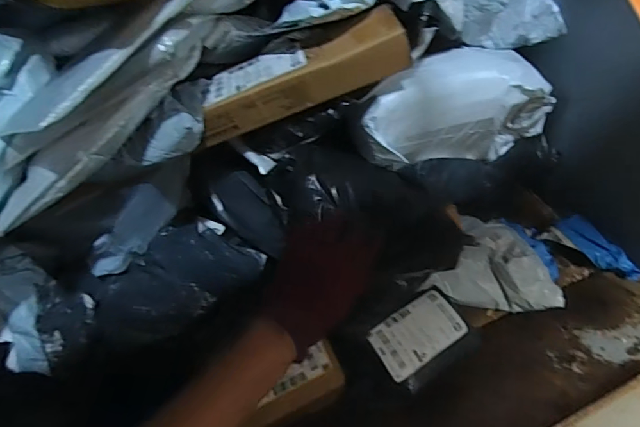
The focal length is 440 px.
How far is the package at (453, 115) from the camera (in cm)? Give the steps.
Opposite edges: (357, 119), (556, 100)
Physical size ~ 29.4 cm
Size in the image = sqrt((556 - 357)**2 + (119 - 100)**2) = 200 px
Depth = focal length * physical size / size in the image = 440 * 29.4 / 200 = 64.7 cm
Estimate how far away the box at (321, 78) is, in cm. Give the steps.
Opposite edges: (203, 115), (406, 32)
Physical size ~ 26.2 cm
Size in the image = sqrt((406 - 203)**2 + (115 - 32)**2) = 219 px
Depth = focal length * physical size / size in the image = 440 * 26.2 / 219 = 52.6 cm
